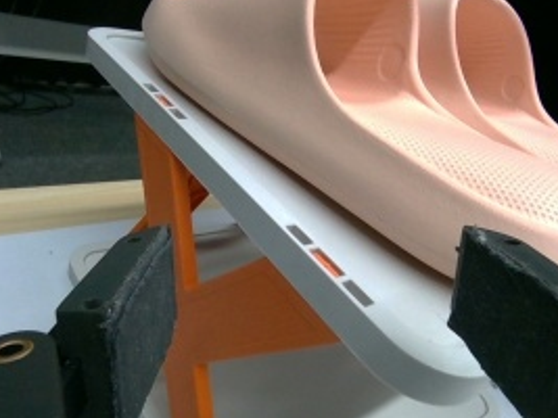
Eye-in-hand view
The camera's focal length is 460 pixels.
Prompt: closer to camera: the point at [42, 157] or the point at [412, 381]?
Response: The point at [412, 381].

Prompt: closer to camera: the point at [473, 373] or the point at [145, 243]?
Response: The point at [145, 243].

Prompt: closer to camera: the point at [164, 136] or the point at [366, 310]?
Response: The point at [366, 310].

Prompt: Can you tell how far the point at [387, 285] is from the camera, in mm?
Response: About 134 mm.

